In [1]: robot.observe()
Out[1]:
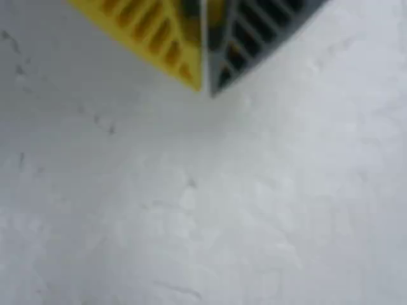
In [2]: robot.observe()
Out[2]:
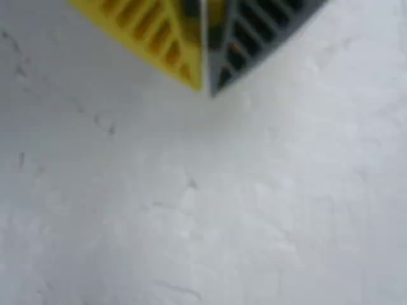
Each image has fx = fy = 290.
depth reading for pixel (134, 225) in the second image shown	15 centimetres
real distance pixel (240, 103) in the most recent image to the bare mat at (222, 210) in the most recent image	6 centimetres
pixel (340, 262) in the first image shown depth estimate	15 centimetres
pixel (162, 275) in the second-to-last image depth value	15 centimetres
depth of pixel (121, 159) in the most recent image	16 centimetres
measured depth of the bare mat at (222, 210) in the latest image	15 centimetres
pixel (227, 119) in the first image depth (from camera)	16 centimetres
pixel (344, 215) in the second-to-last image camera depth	15 centimetres
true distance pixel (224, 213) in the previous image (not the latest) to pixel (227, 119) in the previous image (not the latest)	5 centimetres
